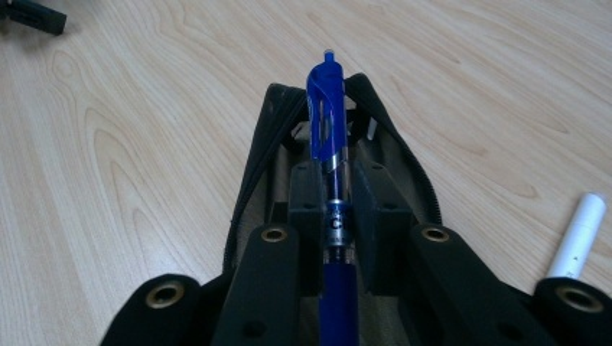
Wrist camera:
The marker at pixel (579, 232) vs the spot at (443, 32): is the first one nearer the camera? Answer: Yes
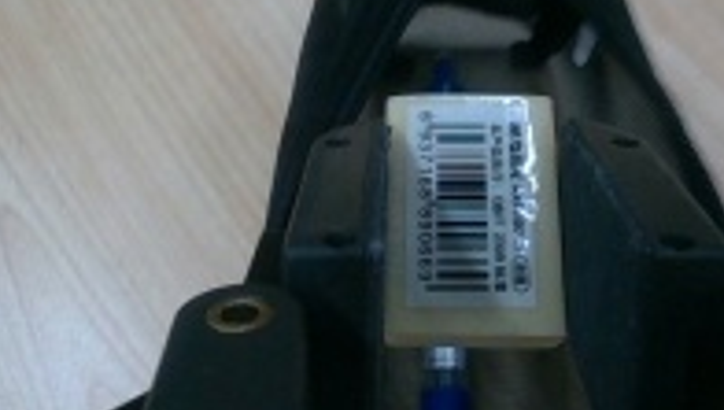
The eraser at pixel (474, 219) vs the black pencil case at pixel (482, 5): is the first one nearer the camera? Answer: Yes
